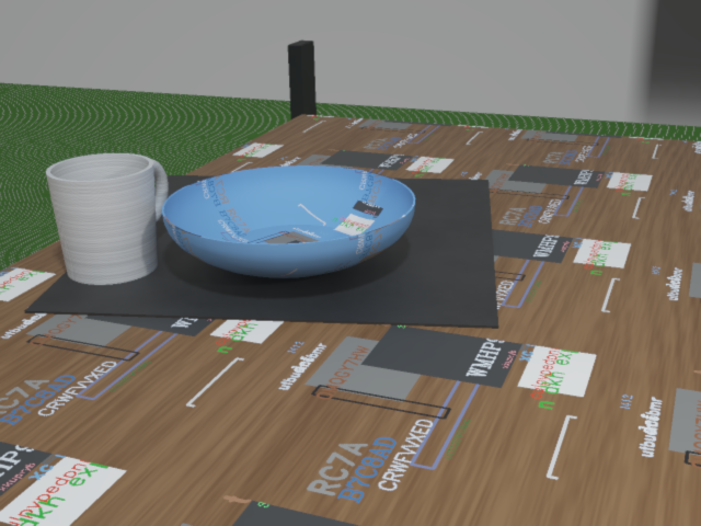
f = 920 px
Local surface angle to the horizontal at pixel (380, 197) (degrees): 56
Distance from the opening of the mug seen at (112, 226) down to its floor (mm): 70
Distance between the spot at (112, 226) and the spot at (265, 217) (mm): 144
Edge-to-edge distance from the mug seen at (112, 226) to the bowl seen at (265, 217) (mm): 6
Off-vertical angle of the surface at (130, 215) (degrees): 3
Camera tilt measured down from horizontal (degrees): 22
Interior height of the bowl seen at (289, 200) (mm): 39
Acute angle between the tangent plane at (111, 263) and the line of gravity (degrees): 4
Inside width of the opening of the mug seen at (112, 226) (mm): 69
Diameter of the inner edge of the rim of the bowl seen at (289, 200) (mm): 183
